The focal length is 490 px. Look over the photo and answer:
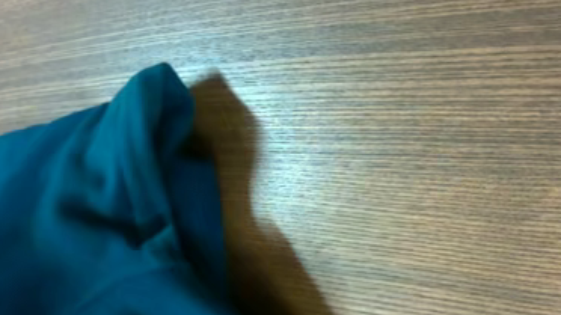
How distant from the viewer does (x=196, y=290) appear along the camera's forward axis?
0.235 metres

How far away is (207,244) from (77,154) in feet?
0.284

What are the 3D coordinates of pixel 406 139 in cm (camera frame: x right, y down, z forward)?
(5.5, -0.8, 20.9)

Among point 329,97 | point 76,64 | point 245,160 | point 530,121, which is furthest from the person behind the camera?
point 76,64

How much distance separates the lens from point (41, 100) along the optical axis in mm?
328

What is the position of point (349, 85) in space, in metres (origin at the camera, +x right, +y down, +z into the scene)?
(0.031, -0.033, 0.223)

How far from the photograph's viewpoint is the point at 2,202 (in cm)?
28.1

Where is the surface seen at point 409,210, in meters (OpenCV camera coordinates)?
(0.056, 0.023, 0.208)

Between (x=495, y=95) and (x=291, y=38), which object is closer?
(x=495, y=95)

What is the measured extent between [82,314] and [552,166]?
232 mm

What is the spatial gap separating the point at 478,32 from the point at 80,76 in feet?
0.762

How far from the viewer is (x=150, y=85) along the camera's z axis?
0.240m

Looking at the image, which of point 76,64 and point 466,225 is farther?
point 76,64

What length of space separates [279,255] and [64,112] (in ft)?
0.570

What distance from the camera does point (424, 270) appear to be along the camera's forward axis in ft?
0.669

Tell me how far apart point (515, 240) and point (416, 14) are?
102 mm

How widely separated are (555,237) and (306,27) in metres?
0.141

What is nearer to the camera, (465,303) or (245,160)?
(465,303)

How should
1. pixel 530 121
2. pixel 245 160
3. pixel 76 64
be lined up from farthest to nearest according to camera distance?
1. pixel 76 64
2. pixel 245 160
3. pixel 530 121

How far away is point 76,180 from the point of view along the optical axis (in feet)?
0.870

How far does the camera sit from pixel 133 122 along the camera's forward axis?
0.240m

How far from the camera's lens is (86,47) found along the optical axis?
308 millimetres

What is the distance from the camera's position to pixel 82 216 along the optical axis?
260mm
